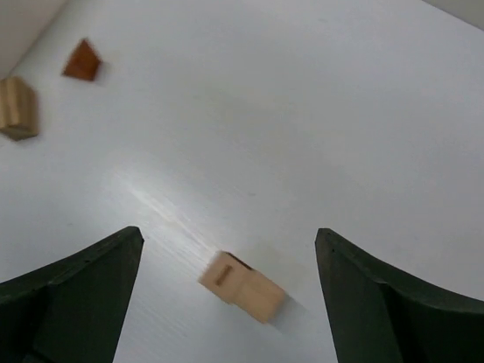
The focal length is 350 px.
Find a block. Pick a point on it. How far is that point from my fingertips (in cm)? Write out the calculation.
Where the fingertips would meet: pixel (227, 235), depth ≈ 14.9 cm
Block: pixel (84, 62), depth ≈ 37.6 cm
Forward = object depth - fingertip depth = 37.6 - 14.9 = 22.7 cm
Right of the fingertips ≈ -16.6 cm
Down from the fingertips ≈ -16.1 cm
Total distance = √(forward² + right² + down²) = √(22.7² + (-16.6)² + (-16.1)²) = 32.4 cm
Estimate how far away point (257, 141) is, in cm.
35.8
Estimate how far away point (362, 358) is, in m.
0.094
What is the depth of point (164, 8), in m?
0.414
